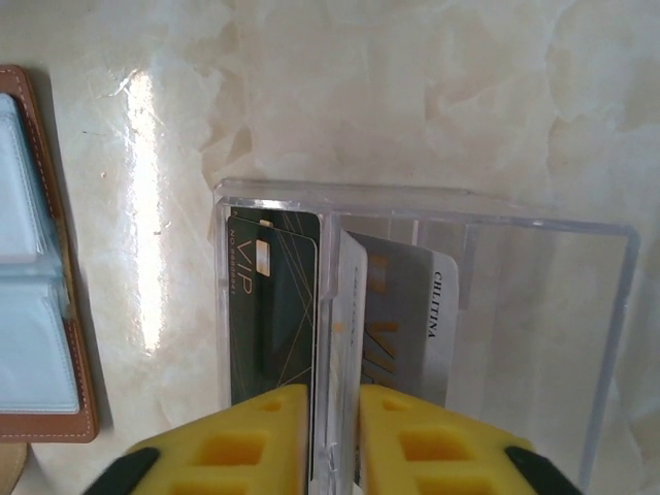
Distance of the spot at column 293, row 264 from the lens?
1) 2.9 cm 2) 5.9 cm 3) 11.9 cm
3
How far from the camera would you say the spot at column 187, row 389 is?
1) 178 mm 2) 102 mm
1
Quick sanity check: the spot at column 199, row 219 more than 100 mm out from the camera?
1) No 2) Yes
2
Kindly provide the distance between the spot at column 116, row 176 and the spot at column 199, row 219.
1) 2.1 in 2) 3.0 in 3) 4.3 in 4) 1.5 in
4
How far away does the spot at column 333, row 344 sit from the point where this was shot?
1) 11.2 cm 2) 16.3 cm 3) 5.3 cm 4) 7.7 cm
1
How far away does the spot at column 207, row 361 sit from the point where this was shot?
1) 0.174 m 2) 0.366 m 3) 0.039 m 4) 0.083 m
1
